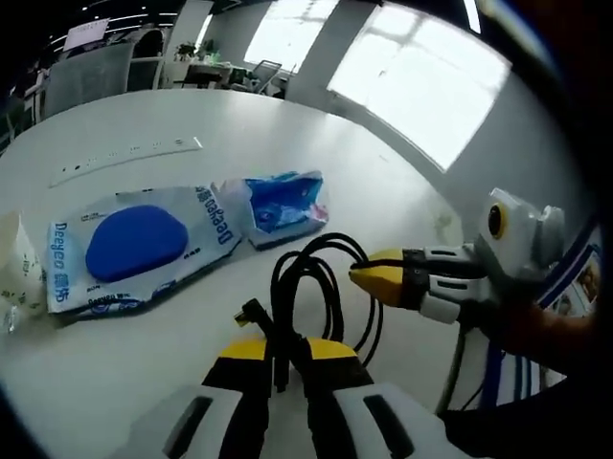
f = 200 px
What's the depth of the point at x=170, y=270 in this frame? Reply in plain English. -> It's roughly 6.3 inches from the lens.
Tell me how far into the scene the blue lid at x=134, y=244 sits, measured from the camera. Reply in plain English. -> Somewhere near 5.8 inches.
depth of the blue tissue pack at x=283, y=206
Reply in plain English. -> It's 9.6 inches away.
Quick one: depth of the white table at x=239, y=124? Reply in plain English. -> The depth is 15.9 inches.
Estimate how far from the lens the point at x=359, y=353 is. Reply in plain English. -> 7.3 inches or so.
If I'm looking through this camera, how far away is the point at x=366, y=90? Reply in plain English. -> The camera is 67.9 inches from the point at x=366, y=90.
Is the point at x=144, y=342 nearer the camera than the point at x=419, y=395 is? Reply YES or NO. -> YES
